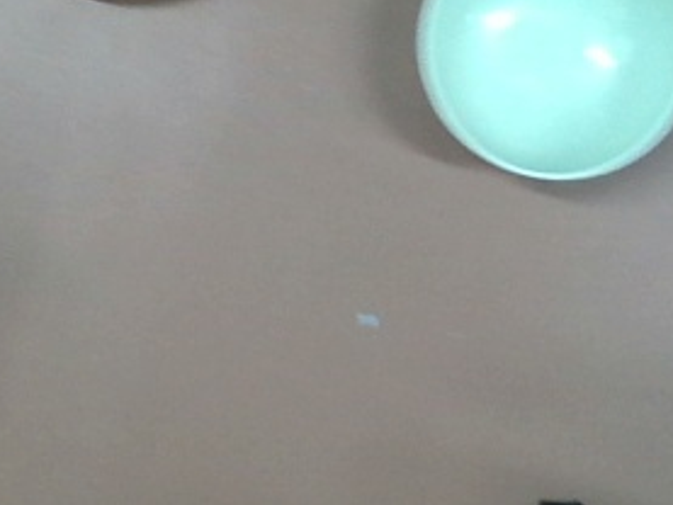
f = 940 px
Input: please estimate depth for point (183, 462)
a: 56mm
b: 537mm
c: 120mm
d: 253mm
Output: b
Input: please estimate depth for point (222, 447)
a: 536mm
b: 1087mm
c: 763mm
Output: a
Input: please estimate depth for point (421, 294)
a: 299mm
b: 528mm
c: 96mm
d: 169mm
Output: b
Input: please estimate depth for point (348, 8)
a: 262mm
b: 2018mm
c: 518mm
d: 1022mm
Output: c
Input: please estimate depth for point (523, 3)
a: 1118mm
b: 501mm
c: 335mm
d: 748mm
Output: b
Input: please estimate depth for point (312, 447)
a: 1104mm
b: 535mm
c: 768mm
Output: b
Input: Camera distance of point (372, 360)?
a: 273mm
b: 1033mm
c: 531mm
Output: c
